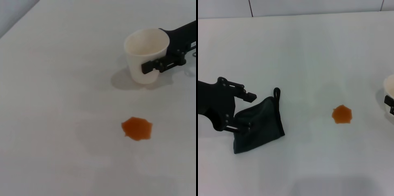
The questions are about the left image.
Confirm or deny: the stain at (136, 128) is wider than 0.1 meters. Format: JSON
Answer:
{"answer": false}
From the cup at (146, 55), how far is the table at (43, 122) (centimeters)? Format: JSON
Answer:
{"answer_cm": 20.0}
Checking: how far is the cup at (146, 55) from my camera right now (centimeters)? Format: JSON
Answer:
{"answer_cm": 40.7}
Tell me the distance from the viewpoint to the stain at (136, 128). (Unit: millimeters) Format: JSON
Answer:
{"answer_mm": 399}
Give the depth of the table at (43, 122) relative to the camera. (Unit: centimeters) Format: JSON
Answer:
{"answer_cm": 40.6}
